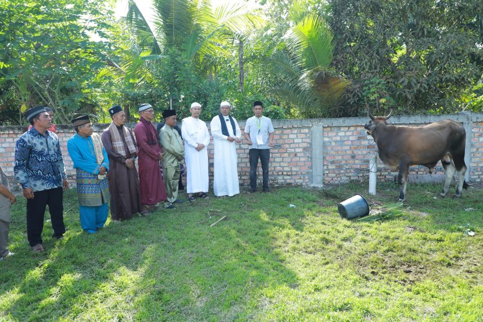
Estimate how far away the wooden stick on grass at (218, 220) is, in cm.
520.9
